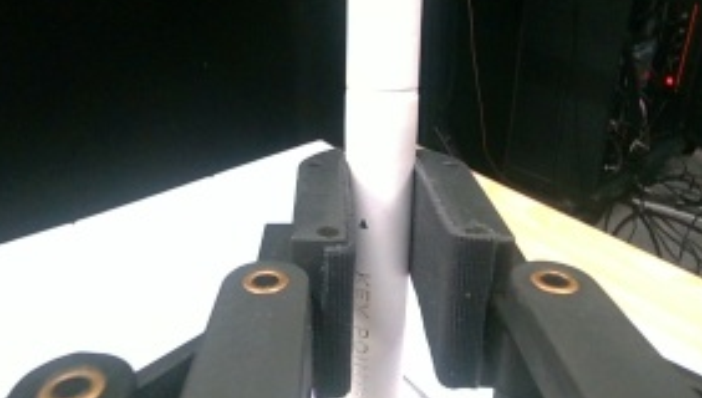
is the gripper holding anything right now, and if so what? Yes, it has a white, pen-like cylinder upright between its two black jaws.
Work out how far the surface at x=3, y=269 is from the pen located at x=384, y=172. approx. 38.4cm
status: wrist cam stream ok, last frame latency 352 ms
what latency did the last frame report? The last frame's latency was 352 ms.
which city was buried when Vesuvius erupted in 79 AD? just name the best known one Pompeii is the best-known city buried by that eruption.
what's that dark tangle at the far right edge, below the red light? a bunch of black cables
For this image, is the surface at x=504, y=200 less than 110cm away from the camera? Reply YES or NO. YES
Is the surface at x=3, y=269 or is the surface at x=307, y=53 the farther one from the camera? the surface at x=307, y=53
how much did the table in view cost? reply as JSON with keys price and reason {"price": null, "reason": "can't tell what the table cost from a photo"}
Okay, the surface at x=578, y=202 versus the pen located at x=384, y=172: which one's closer to the camera? the pen located at x=384, y=172
